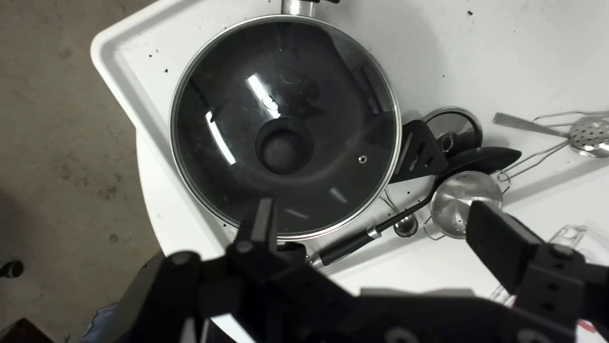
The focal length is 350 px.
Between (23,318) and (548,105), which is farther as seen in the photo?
(23,318)

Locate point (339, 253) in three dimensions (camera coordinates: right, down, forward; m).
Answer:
(0.051, 0.120, 0.520)

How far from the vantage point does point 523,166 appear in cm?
47.6

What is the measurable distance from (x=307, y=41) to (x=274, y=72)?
0.062 metres

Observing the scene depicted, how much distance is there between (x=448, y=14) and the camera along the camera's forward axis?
1.438ft

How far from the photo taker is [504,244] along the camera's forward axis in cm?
13.4

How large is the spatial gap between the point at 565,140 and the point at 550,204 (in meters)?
0.090

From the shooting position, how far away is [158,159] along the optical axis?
0.512 m

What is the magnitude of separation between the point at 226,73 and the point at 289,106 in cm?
8.5

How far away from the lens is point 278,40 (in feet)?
1.260

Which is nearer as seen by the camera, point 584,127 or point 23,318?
point 584,127

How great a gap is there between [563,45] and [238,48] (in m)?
0.398

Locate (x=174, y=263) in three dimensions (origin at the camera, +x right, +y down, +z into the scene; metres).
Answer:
(-0.039, 0.027, 0.104)

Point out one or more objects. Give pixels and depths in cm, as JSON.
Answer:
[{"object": "black-handled utensil", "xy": [349, 243], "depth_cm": 51.1}]

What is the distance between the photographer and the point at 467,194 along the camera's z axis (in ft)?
1.324

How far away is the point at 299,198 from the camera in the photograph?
0.466 metres

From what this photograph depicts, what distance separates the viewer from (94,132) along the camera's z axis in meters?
1.304

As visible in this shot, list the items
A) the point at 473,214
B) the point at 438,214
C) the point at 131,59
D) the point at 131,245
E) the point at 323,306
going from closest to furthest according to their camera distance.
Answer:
the point at 323,306, the point at 473,214, the point at 438,214, the point at 131,59, the point at 131,245
